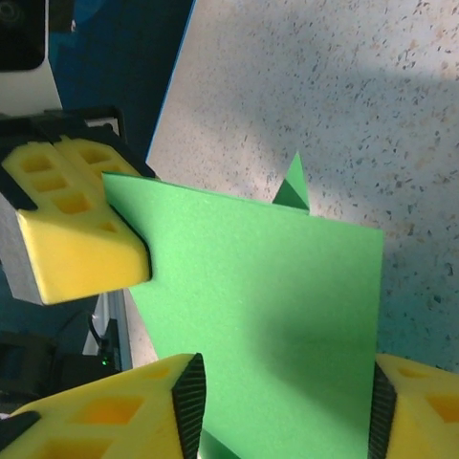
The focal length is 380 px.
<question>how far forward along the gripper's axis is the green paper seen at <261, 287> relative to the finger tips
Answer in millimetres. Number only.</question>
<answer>9</answer>
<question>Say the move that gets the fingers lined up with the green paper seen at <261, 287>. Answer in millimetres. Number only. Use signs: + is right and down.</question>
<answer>-5, -19</answer>
